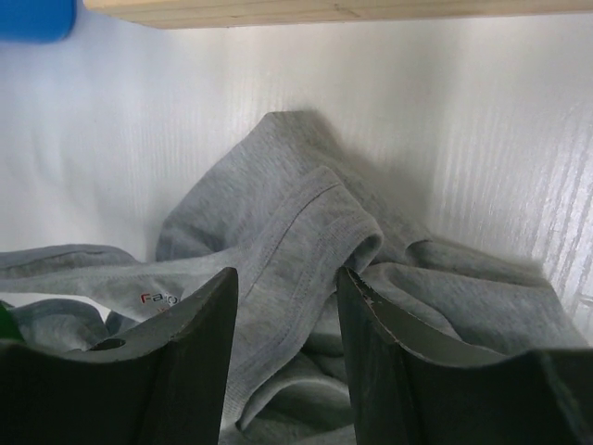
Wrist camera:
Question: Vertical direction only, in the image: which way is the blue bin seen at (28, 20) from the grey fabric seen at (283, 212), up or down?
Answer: Up

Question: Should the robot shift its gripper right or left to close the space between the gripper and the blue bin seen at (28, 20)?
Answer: Left

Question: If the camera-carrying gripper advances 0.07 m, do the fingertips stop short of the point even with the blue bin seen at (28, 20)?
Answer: Yes

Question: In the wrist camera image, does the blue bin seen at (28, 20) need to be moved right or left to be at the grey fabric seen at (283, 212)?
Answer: Right

